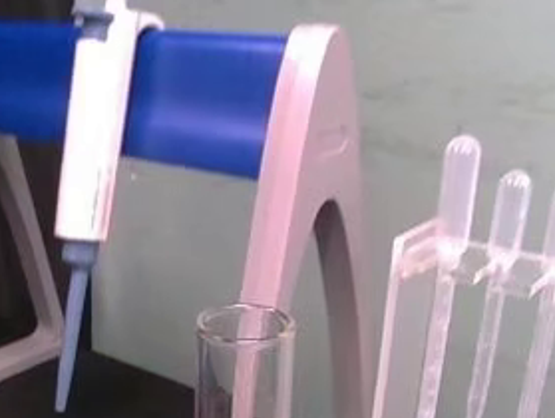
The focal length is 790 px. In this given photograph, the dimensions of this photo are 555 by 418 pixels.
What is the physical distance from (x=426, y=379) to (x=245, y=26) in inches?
21.35

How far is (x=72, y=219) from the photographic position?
0.403 meters

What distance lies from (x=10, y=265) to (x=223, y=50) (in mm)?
642

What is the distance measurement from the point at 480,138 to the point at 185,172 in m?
0.342

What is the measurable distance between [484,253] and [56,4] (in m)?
0.657

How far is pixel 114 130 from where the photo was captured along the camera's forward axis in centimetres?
40.8

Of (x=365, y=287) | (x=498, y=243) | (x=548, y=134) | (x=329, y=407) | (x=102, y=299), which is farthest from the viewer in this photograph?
(x=102, y=299)

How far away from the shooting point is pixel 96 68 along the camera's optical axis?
1.309 ft

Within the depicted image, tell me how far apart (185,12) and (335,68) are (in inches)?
21.09

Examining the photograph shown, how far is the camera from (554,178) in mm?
729

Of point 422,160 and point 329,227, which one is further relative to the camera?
point 422,160

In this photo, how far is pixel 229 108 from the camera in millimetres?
393

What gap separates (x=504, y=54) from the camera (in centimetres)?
72.6

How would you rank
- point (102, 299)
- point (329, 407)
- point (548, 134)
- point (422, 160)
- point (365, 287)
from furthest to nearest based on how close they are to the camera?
point (102, 299) > point (329, 407) > point (422, 160) > point (548, 134) > point (365, 287)

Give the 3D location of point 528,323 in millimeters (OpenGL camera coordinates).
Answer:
(227, -106, -744)

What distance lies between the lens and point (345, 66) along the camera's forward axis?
38.2 cm

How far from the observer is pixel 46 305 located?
62.6cm

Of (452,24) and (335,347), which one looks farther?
(452,24)

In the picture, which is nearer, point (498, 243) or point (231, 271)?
point (498, 243)

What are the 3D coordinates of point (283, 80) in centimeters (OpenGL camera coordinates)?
(0.2, 5.8, -37.0)

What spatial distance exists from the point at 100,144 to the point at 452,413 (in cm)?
56.0

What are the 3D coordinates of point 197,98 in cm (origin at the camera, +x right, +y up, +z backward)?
(-4.1, 5.5, -40.4)

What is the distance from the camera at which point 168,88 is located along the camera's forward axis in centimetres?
41.3
